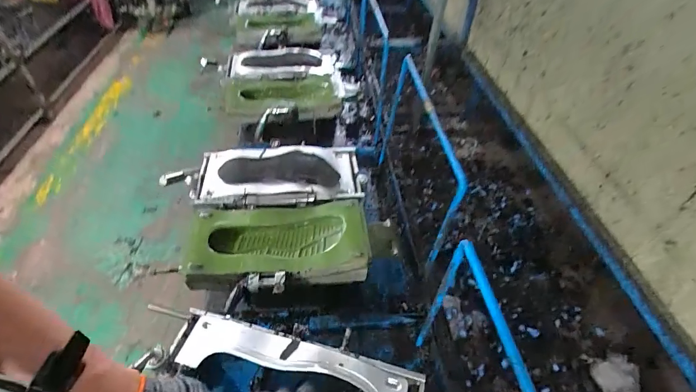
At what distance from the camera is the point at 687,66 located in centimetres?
98.2

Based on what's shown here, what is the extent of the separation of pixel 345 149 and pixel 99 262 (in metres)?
1.551

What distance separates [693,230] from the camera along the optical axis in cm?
94.7

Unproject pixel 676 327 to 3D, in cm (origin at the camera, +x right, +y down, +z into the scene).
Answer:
(82.9, 33.4, 98.5)

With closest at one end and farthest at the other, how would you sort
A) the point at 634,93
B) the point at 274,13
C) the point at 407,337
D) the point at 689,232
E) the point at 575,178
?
the point at 407,337
the point at 689,232
the point at 634,93
the point at 575,178
the point at 274,13

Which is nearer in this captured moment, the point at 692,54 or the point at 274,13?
the point at 692,54

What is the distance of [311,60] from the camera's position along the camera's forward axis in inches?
56.72

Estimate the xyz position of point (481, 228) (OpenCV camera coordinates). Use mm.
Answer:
(754, 187, 2168)

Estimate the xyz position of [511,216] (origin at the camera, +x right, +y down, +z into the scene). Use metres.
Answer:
(0.904, 0.115, 2.137)

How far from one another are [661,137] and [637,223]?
243mm

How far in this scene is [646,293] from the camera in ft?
3.521

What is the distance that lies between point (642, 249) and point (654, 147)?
28.2cm

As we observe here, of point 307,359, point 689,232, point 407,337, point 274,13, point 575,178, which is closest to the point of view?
point 307,359

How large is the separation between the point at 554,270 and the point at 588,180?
765 millimetres

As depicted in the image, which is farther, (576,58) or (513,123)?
(513,123)

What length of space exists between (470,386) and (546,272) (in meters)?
0.776

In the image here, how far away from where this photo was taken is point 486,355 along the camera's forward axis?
1.510 meters

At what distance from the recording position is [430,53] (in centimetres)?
259.2

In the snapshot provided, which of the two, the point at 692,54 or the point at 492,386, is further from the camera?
the point at 492,386

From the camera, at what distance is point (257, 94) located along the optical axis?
1217 millimetres

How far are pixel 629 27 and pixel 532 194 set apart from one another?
111.3 centimetres

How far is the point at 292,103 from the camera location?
1210 millimetres

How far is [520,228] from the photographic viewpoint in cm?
207.7
